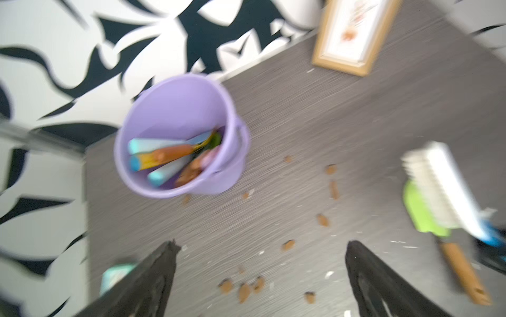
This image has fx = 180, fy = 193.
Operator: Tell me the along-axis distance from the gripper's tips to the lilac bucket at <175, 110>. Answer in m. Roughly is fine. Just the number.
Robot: 0.31
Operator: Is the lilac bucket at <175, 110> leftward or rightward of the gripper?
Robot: left
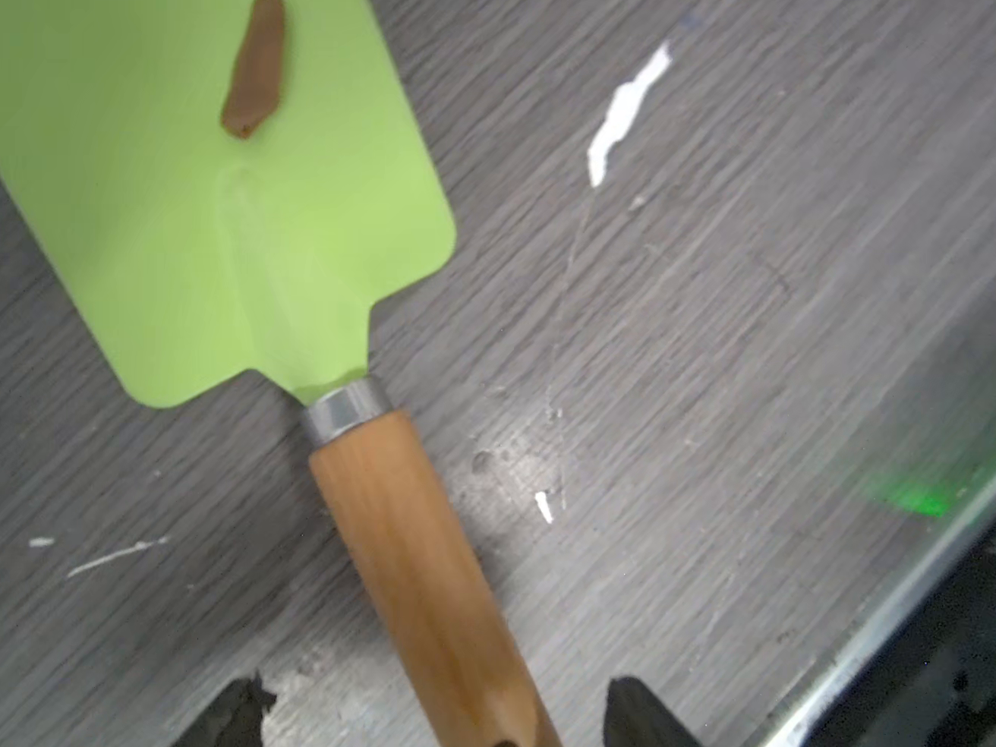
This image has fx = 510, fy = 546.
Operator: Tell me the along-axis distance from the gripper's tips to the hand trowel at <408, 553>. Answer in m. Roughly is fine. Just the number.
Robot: 0.01
